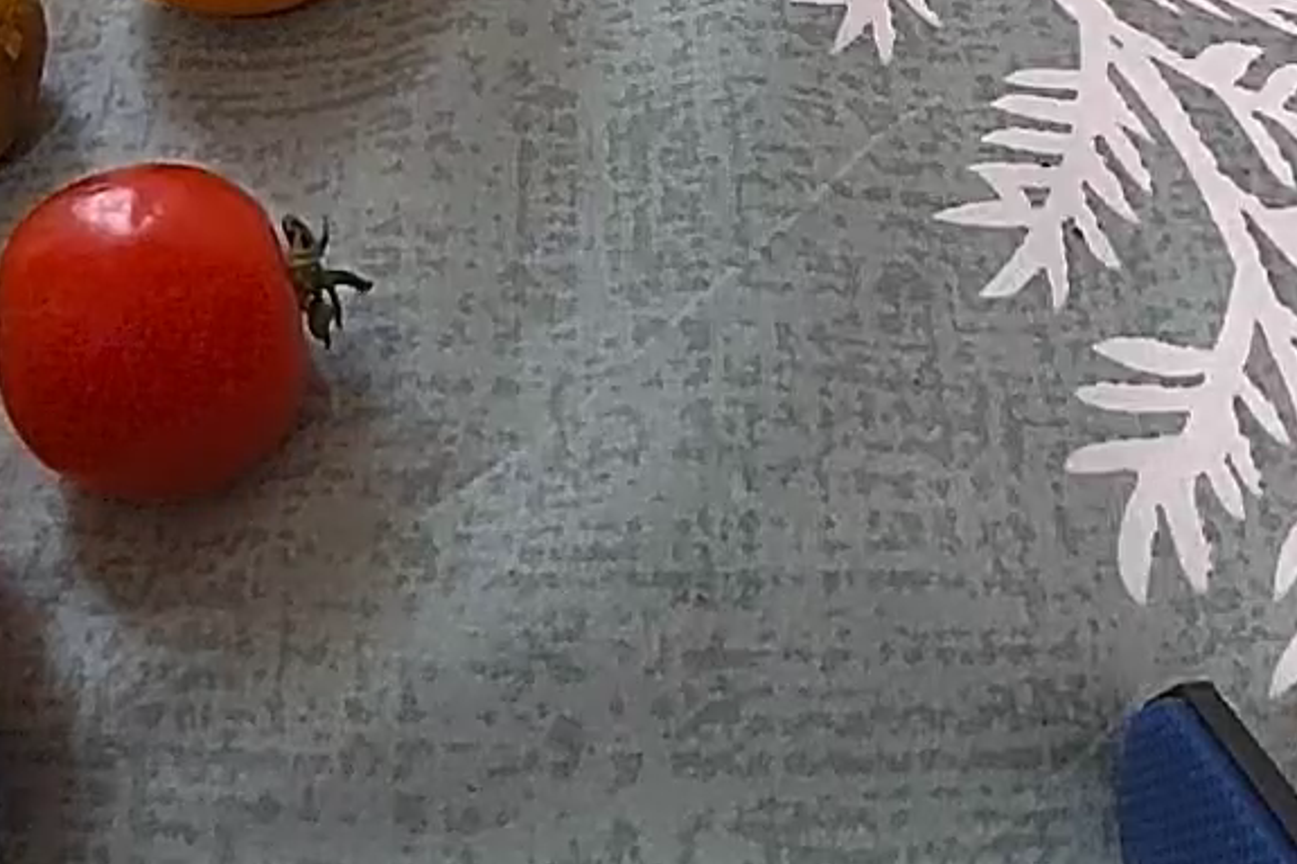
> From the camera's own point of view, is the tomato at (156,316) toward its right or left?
left
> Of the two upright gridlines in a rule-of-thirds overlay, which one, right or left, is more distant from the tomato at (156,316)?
right
